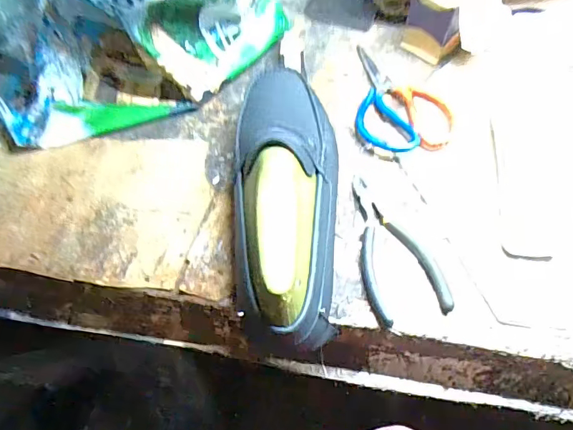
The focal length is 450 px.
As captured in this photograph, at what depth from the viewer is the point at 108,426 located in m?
0.753

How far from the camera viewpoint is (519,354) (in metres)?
0.365

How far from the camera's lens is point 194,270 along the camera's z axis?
1.365ft

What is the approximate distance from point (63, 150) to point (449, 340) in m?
0.438

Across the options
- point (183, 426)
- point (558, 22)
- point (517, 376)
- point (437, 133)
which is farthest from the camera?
point (183, 426)

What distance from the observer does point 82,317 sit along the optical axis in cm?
45.1

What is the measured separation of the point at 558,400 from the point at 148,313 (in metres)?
0.376

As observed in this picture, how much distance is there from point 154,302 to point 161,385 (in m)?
0.394

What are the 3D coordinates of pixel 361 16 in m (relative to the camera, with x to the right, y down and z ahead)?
(0.100, -0.266, 0.607)

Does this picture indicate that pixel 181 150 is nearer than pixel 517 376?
No

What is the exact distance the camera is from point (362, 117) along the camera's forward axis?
0.504m

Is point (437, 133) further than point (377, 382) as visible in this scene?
Yes

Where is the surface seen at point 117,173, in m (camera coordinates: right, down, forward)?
(-0.181, -0.044, 0.484)

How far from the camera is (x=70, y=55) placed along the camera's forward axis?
0.471 metres

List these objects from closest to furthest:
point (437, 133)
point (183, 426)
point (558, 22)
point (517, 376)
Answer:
point (517, 376), point (437, 133), point (558, 22), point (183, 426)

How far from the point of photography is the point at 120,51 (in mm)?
519

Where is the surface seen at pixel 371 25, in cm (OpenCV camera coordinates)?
(11.3, -25.2, 60.0)

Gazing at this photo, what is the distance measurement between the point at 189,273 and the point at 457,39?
394 millimetres

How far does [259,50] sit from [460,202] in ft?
1.002

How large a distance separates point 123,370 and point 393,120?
1.970 ft

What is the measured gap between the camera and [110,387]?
76.6cm

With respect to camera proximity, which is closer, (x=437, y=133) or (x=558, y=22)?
(x=437, y=133)

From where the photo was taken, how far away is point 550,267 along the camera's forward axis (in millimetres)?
403
